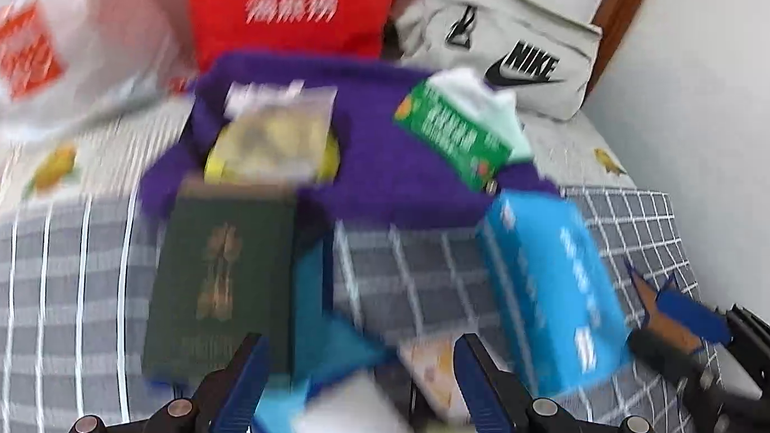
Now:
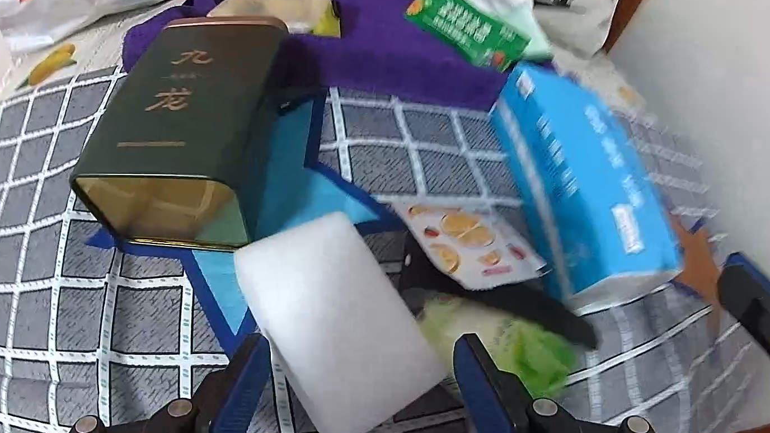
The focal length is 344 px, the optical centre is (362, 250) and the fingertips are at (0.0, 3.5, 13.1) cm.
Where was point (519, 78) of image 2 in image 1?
[502, 209]
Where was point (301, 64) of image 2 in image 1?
[310, 212]
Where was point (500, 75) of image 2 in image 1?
[485, 197]
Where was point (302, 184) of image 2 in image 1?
[323, 333]
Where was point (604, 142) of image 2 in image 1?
[574, 267]
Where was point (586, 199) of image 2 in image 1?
[553, 332]
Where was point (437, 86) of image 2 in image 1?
[429, 217]
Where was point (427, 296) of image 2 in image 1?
[429, 422]
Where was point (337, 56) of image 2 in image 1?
[341, 200]
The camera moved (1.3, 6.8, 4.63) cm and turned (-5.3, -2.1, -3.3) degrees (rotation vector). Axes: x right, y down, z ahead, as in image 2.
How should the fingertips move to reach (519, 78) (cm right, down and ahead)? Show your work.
Match in image 1: (502, 209)
Lens distortion: too large to triangulate
Estimated depth ≈ 19.2 cm
Right of the camera ≈ 10.5 cm
Down from the camera ≈ -11.6 cm
Offset = (right, down, depth) - fingertips = (10.5, -11.6, 19.2) - (0.0, 3.5, 13.1) = (10.5, -15.1, 6.1) cm
Would the fingertips close on that exact spot? no
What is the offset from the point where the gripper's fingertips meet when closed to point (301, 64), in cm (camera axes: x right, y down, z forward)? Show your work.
Match in image 1: (310, 212)
Lens distortion: too large to triangulate
Estimated depth ≈ 19.8 cm
Right of the camera ≈ -4.0 cm
Down from the camera ≈ -12.1 cm
Offset = (right, down, depth) - fingertips = (-4.0, -12.1, 19.8) - (0.0, 3.5, 13.1) = (-4.0, -15.6, 6.7) cm
Would the fingertips close on that exact spot? no
